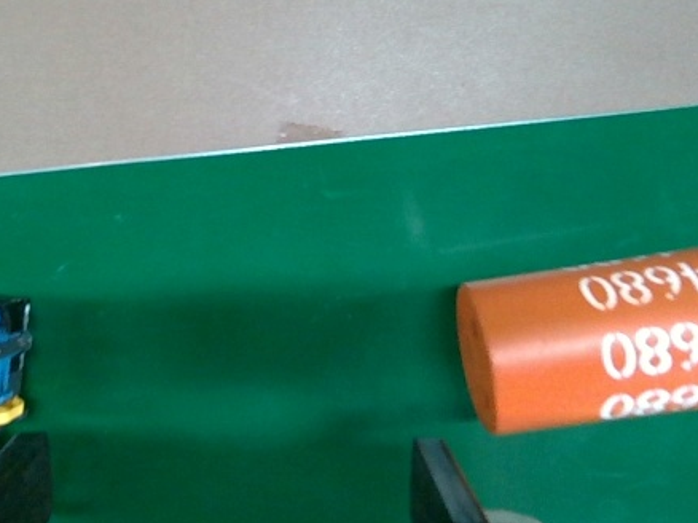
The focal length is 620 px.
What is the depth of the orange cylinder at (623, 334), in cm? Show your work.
Physical size ≈ 4.1 cm
Opposite edges: (614, 261), (634, 415)
Size in the image = √((634 − 614)² + (415 − 261)²) = 155 px
Depth = focal length × physical size / size in the image = 620 × 4.1 / 155 = 16.4 cm
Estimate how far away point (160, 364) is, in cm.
20.7
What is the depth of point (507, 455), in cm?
20.0
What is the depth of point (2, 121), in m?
0.28
